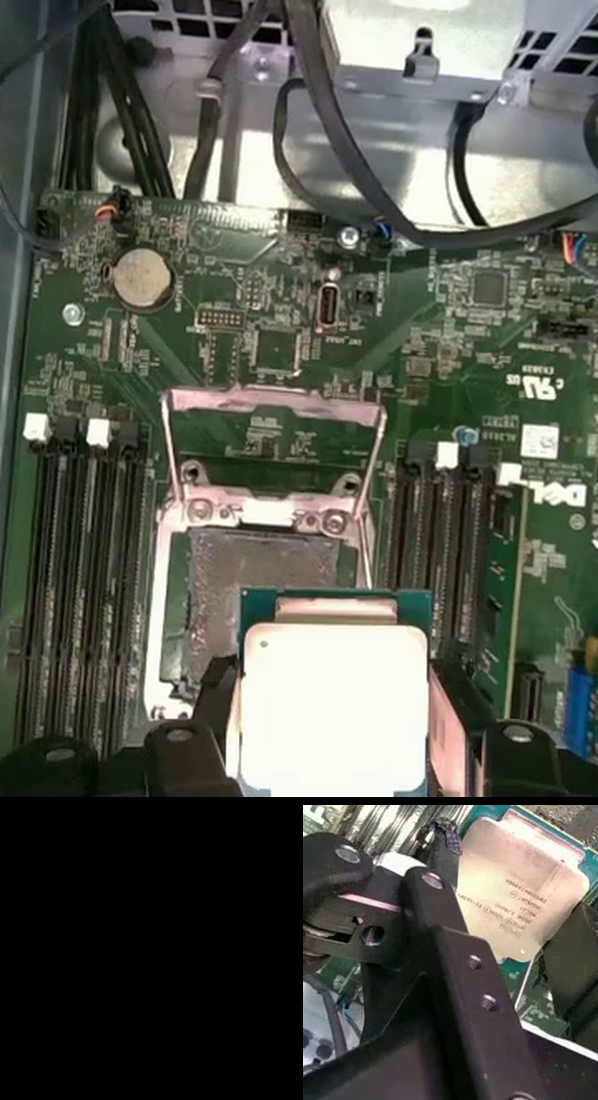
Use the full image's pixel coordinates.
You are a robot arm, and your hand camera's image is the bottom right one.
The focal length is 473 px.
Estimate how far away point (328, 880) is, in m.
0.096
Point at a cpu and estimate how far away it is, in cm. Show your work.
Pixel: (522, 894)
Edges: (462, 852), (566, 917)
Apparent span = sqrt((566 - 462)^2 + (917 - 852)^2) = 123 px
True span ≈ 4.1 cm
Depth = focal length * true span / apparent span = 473 * 4.1 / 123 = 15.8 cm
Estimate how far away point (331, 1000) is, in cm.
25.3
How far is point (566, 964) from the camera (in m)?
0.148
